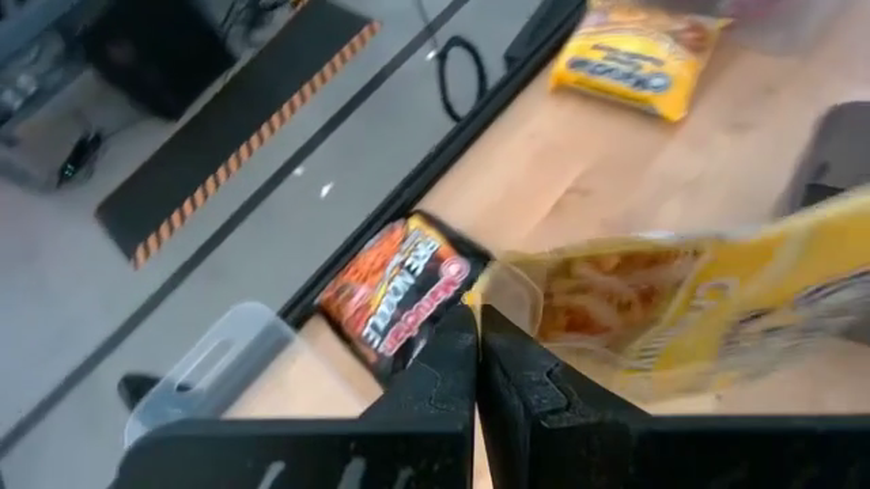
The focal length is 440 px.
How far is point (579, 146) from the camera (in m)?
0.427
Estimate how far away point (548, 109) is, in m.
0.456
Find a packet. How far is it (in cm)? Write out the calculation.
Location: (409, 276)
Edges: (352, 346), (446, 226)
Size in the image = sqrt((446 - 352)^2 + (346 - 226)^2) = 152 px
Real size ≈ 13.2 cm
Distance from the camera = focal length * real size / size in the image = 440 * 13.2 / 152 = 38.2 cm
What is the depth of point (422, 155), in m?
1.587
